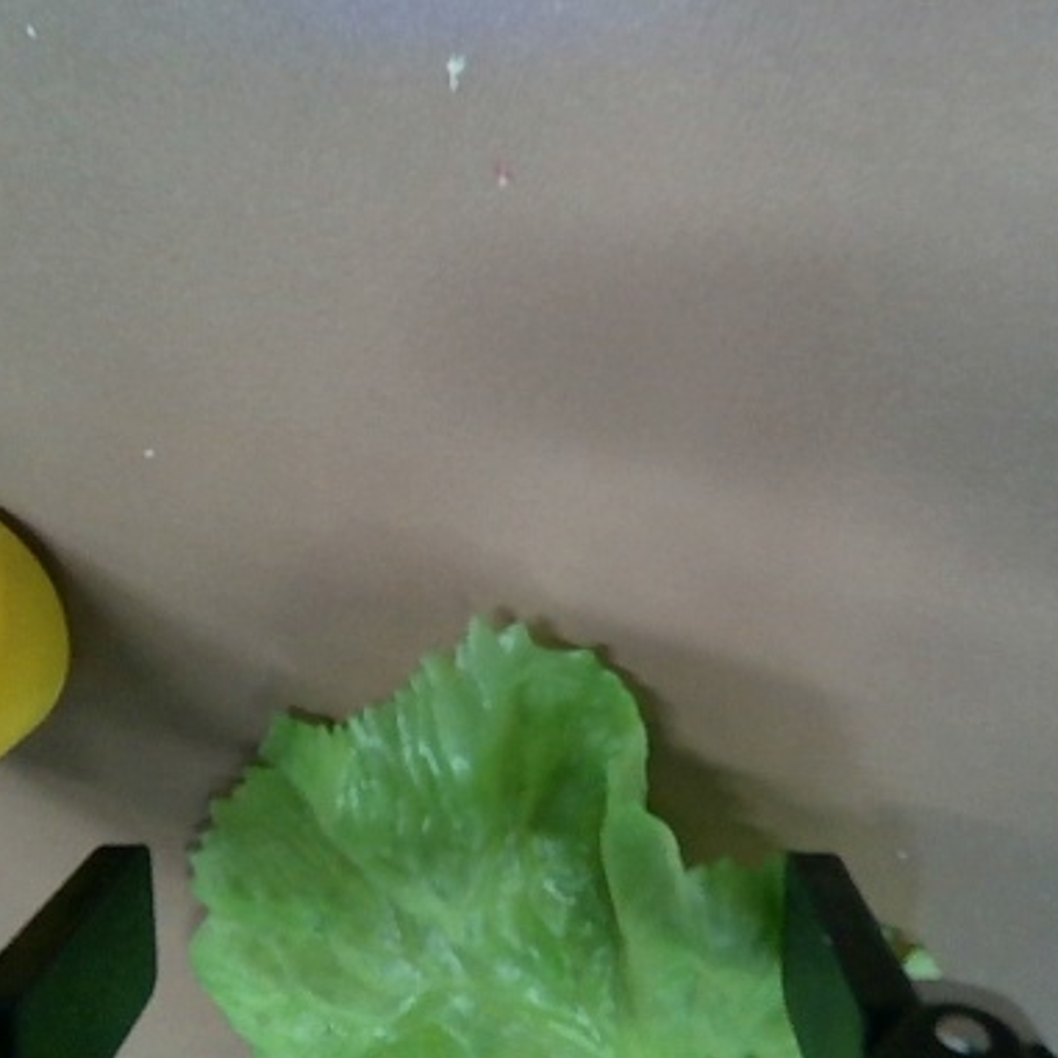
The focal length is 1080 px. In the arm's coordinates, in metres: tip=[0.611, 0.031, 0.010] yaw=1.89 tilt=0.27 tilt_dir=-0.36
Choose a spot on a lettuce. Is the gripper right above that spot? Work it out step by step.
Lettuce: at (487, 926)
Spot straight below the gripper: (477, 876)
Offset right in the picture: about 0.003 m
Offset up in the picture: about -0.002 m
Picture right, in the arm's axes = (cos(yaw), sin(yaw)) = (cos(1.89), sin(1.89)) = (-0.314, 0.949)
Picture up, in the arm's axes = (-sin(yaw), cos(yaw)) = (-0.949, -0.314)
Move = offset right * picture right + offset up * picture up = 0.003 * (-0.314, 0.949) + (-0.002) * (-0.949, -0.314) = (0.001, 0.003) m
Target = tip + move = (0.611, 0.031) + (0.001, 0.003) = (0.612, 0.034) m
Length of the move = sqrt(0.001^2 + 0.003^2) = 0.003 m
Lined up (within 0.02 m)? 0.003 < 0.02, so yes
